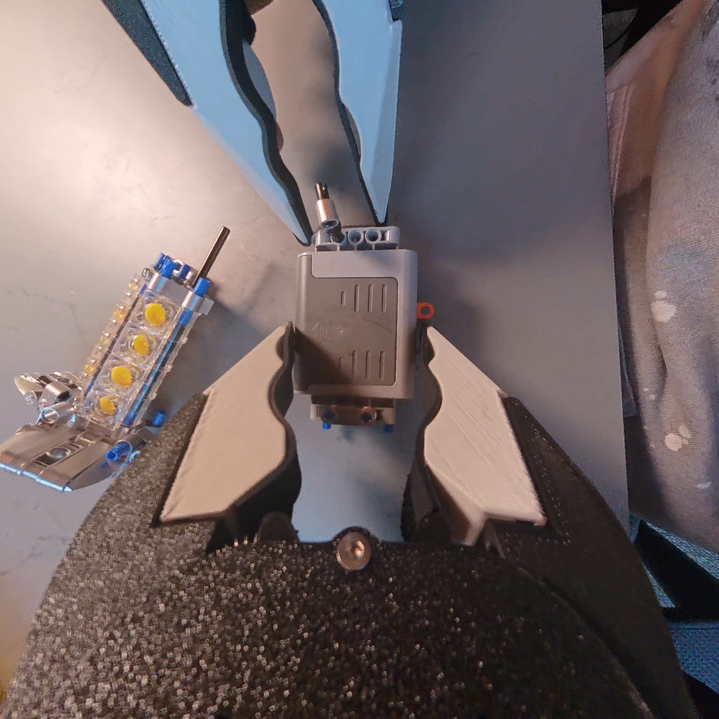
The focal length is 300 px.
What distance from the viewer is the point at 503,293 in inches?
6.05

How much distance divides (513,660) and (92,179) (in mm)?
286

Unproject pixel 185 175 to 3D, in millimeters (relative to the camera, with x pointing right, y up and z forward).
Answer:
(-105, 111, 181)

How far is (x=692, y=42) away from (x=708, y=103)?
0.096 feet

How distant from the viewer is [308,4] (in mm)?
172

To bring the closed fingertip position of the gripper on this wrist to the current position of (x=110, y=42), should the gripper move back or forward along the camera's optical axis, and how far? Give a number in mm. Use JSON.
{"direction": "forward", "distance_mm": 37}

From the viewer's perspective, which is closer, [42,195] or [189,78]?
[189,78]

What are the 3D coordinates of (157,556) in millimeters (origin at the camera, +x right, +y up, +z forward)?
(-36, -36, 54)

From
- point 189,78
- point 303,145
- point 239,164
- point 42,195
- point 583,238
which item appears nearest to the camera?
point 189,78

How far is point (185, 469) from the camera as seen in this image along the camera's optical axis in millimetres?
70

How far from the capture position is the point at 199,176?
0.590ft

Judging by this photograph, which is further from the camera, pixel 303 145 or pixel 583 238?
pixel 303 145

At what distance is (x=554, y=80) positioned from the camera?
15.2cm

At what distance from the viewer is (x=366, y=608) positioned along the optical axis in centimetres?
4.5

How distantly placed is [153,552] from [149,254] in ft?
0.610

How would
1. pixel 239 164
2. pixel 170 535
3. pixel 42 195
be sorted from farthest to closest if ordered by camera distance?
pixel 42 195, pixel 239 164, pixel 170 535

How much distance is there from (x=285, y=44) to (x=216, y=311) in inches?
6.24

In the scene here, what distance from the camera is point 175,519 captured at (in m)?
0.060

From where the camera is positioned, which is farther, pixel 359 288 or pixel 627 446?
pixel 627 446

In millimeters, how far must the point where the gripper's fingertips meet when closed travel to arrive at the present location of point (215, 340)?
88

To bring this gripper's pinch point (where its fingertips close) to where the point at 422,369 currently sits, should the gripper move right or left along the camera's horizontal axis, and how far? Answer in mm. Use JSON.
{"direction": "right", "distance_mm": 32}

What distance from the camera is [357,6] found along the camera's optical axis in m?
0.092

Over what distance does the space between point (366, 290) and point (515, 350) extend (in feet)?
0.270

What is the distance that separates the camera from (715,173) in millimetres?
114

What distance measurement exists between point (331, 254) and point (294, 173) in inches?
2.83

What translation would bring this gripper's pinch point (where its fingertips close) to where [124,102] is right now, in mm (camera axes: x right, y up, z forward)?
(-146, 145, 35)

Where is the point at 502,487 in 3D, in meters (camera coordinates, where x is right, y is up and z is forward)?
(0.032, -0.028, 0.067)
